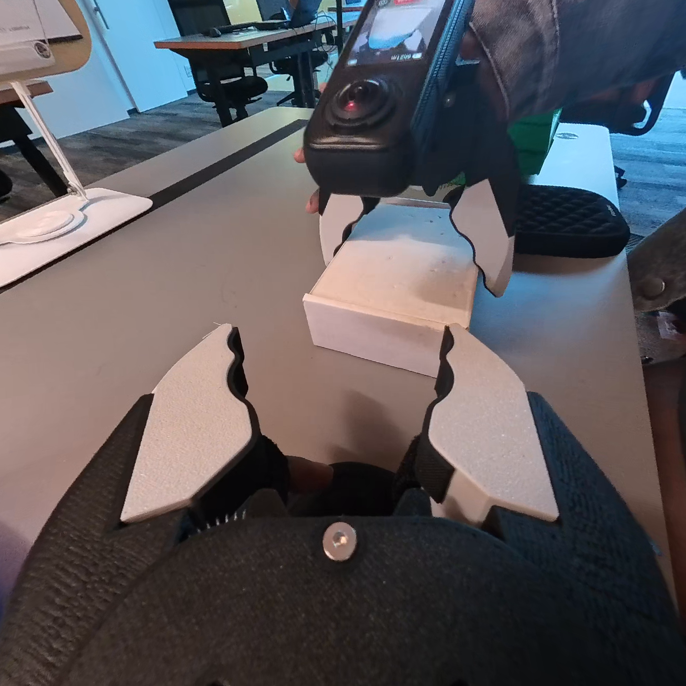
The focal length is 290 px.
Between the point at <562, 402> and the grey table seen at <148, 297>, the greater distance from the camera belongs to the grey table seen at <148, 297>.
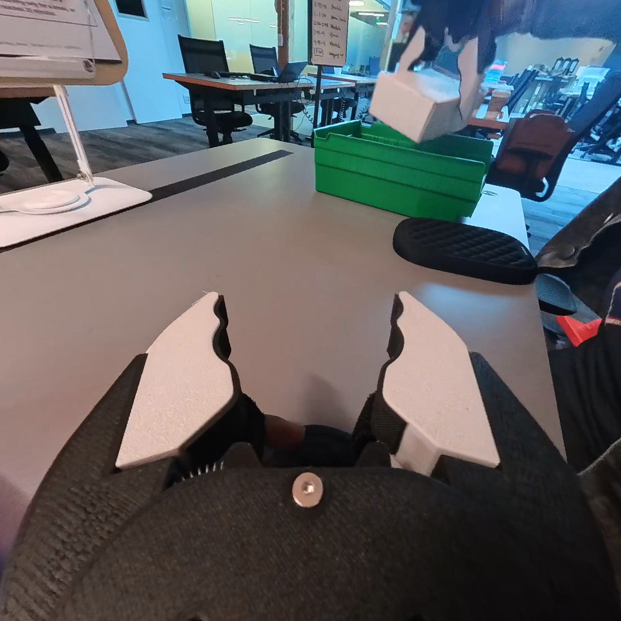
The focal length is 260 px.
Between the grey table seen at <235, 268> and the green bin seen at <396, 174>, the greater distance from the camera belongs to the green bin.
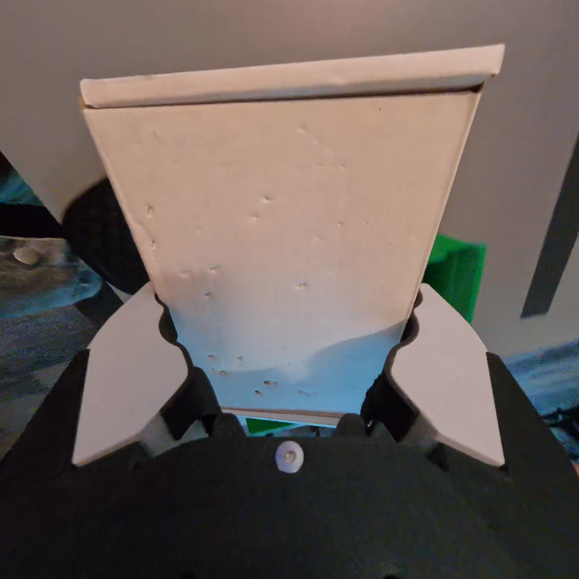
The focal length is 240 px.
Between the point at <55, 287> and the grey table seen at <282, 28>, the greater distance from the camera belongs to the point at <55, 287>.
